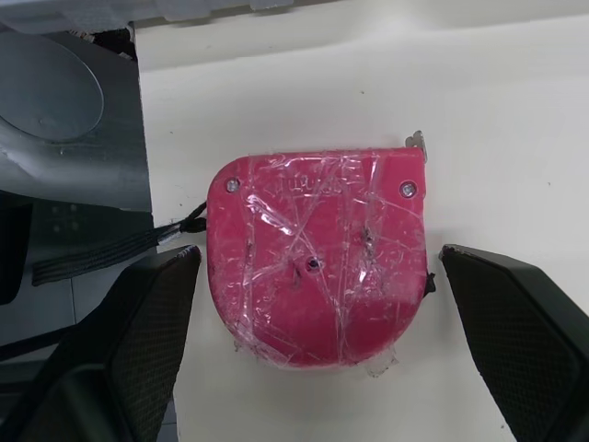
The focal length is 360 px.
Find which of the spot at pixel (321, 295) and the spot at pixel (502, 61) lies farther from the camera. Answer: The spot at pixel (502, 61).
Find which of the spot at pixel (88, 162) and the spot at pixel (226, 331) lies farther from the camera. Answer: The spot at pixel (88, 162).
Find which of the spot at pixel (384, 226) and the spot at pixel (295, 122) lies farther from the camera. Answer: The spot at pixel (295, 122).
